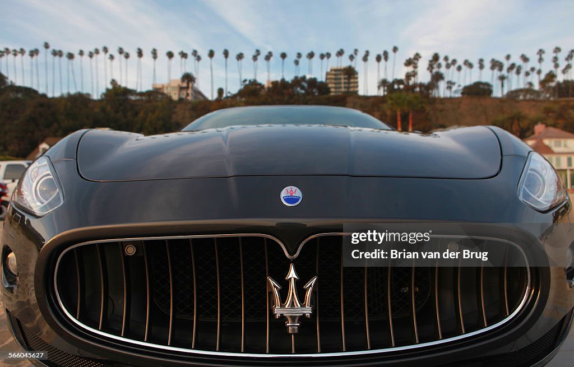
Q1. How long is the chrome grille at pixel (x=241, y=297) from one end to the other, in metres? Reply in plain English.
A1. Best guess, 1.16 m.

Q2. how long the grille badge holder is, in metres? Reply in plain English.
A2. It's about 0.17 m long.

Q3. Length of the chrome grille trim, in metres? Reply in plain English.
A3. 1.13 m or so.

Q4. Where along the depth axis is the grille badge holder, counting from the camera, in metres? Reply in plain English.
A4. The grille badge holder sits about 1.22 m away.

